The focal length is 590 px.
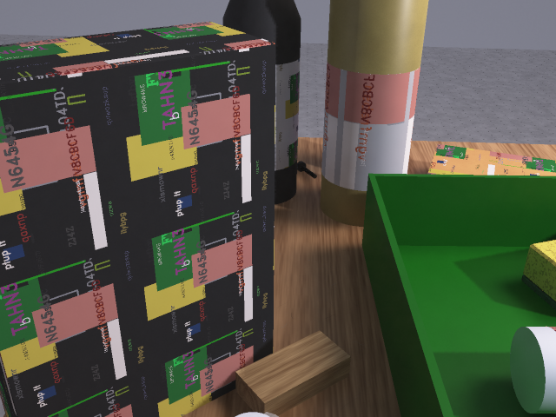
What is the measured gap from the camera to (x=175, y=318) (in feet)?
1.115

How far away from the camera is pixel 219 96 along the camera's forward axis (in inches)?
11.78

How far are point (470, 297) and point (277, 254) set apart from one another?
0.174 meters

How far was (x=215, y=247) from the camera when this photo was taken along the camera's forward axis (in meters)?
0.337

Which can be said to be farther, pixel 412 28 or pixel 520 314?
pixel 412 28

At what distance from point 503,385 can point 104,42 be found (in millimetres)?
330

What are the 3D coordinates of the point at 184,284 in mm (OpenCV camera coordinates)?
(-53, 43, 334)

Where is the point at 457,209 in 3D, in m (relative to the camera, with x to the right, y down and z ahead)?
(0.164, 0.001, 0.537)

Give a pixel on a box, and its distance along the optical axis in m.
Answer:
(113, 213), 0.289 m

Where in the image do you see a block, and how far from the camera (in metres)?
(292, 374), 0.385 metres

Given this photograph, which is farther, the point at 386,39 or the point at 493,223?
the point at 493,223

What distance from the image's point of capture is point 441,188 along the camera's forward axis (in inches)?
20.73

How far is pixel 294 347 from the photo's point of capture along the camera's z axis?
408 millimetres

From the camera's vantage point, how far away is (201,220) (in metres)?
0.324

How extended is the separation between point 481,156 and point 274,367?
0.397 meters

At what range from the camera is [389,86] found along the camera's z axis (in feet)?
1.720

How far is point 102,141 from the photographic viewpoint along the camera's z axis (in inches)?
10.68

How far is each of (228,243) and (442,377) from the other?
0.182 meters
